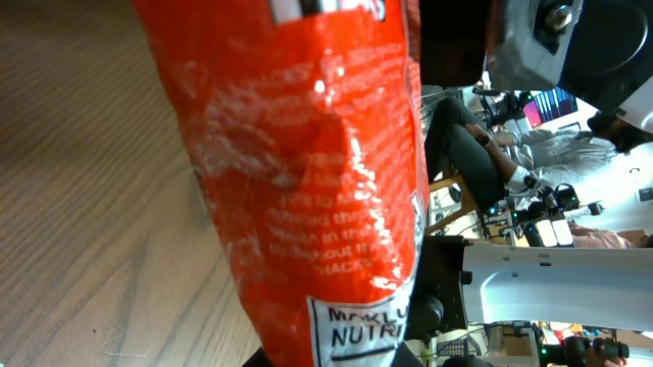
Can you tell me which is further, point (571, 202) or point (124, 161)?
point (571, 202)

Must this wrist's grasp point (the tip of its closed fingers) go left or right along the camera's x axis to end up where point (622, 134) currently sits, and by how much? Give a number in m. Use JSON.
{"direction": "right", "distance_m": 0.170}

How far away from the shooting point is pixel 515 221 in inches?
67.10

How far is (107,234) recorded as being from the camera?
0.235 meters

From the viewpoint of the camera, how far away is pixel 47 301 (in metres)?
0.199

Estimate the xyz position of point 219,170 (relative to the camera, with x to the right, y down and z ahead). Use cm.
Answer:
(-2.1, -0.2, 6.3)

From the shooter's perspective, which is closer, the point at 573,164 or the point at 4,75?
the point at 4,75

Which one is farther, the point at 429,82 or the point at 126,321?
the point at 126,321

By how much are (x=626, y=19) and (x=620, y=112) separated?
4.9cm

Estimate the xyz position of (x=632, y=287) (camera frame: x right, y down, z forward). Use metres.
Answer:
(0.231, 0.080, 0.251)

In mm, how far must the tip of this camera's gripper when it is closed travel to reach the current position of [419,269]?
244

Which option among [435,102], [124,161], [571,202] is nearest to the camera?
[124,161]

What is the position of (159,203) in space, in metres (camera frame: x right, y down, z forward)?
(-0.140, 0.016, 0.272)

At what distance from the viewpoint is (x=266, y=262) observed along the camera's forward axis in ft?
0.205

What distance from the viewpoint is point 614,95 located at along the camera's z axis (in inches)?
6.94

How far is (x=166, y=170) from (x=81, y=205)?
0.072m

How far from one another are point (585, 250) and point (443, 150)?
1.571m

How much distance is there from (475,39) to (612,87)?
0.106m

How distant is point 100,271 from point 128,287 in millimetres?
22

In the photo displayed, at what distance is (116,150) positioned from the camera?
257mm

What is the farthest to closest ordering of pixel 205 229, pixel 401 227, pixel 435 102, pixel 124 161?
pixel 435 102 > pixel 205 229 > pixel 124 161 > pixel 401 227

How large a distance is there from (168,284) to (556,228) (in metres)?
1.886

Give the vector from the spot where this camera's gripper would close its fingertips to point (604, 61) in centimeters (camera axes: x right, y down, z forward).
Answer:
(14.0, -9.5, 7.1)

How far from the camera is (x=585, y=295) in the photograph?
26.3 centimetres

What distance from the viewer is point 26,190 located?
0.206 meters

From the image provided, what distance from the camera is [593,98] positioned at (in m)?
0.180

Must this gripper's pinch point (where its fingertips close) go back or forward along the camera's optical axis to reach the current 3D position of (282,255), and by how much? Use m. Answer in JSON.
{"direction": "back", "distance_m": 0.035}
